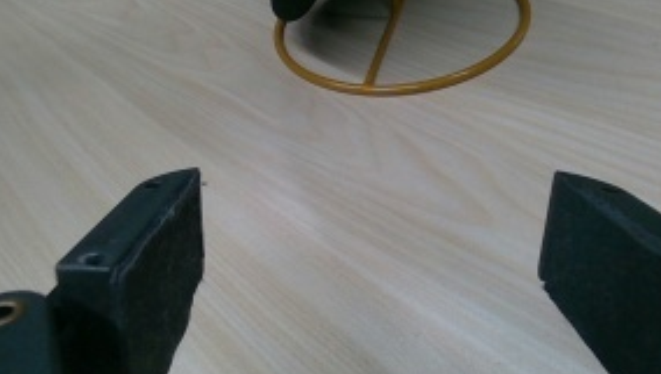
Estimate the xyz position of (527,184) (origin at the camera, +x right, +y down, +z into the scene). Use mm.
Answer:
(82, -1, 213)

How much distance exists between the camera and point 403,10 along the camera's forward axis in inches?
12.39

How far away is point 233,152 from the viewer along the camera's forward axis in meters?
0.26

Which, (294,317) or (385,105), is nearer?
(294,317)

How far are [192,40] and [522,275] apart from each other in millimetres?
257

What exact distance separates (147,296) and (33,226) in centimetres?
20.9

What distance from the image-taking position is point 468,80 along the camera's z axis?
0.26 meters

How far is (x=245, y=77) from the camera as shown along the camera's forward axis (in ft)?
0.97

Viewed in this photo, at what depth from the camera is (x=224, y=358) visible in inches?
7.28

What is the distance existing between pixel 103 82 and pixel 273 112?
12.9cm

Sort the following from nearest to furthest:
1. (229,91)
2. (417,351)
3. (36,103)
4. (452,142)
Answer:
(417,351) < (452,142) < (229,91) < (36,103)

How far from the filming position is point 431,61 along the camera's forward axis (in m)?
0.28

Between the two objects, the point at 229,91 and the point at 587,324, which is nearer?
the point at 587,324

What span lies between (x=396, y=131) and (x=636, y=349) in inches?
7.03

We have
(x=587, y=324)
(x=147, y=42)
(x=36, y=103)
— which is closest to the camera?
(x=587, y=324)

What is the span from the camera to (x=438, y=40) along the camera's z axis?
0.944 feet

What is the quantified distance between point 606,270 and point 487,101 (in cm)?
18.0

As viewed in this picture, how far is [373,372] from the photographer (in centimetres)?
17.3

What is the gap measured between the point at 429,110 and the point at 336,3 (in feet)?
0.42

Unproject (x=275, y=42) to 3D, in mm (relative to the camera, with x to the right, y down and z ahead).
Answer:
(-34, -90, 312)

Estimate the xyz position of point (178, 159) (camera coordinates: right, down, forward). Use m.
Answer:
(-0.079, -0.015, 0.259)

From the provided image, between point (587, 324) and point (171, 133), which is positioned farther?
point (171, 133)

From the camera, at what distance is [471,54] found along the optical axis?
27.4 centimetres
